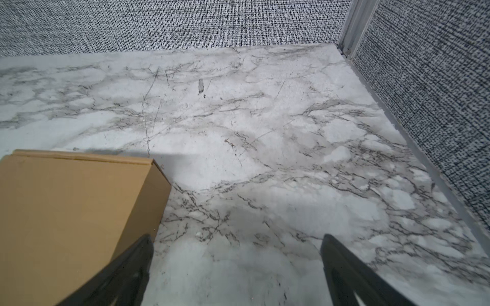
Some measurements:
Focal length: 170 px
Tell the distance of the fingers tips to the box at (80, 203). [mm] Answer in JSON.
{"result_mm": 135}

